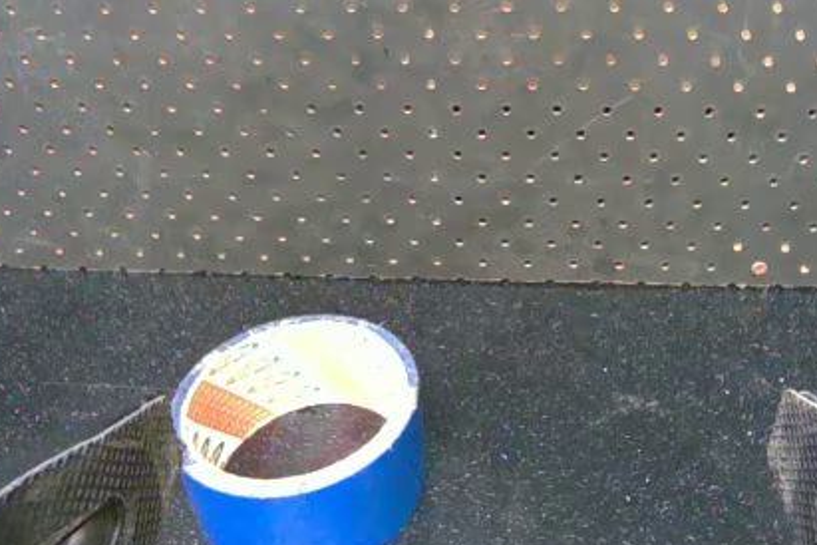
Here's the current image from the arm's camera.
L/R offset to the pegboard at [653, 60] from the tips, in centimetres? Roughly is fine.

For the pegboard at [653, 60]: 8 centimetres to the right.

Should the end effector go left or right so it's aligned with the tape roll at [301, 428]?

left

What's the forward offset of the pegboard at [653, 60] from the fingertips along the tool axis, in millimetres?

Around 245 millimetres forward.

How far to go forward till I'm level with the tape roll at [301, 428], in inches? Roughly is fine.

Estimated 5 inches.

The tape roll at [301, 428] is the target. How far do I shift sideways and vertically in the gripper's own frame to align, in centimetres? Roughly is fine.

To line the gripper up with the tape roll at [301, 428] in its own frame, it should move 8 centimetres to the left and 15 centimetres down.

